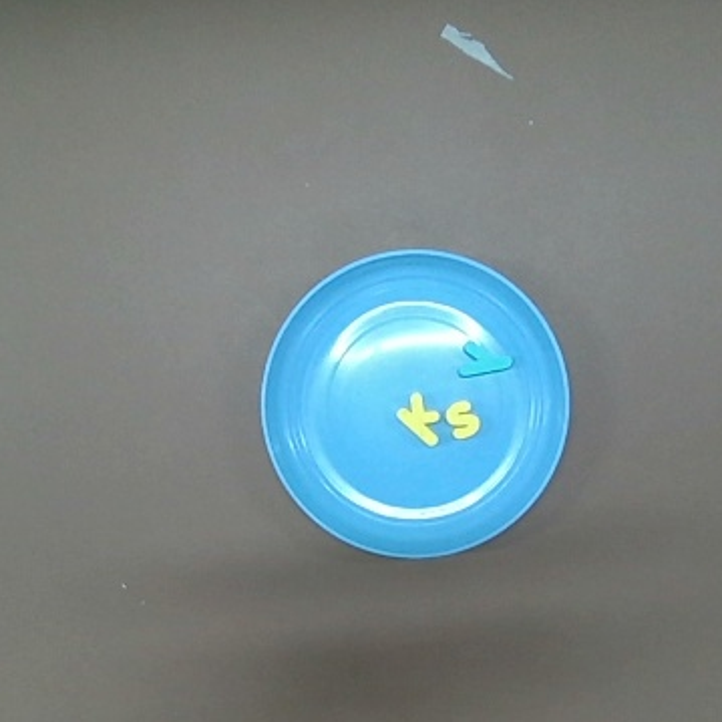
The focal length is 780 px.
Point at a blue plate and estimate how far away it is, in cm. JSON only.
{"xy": [415, 397], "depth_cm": 51.7}
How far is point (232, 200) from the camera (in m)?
0.517
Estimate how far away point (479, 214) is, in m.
0.509
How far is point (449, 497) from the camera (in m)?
0.521
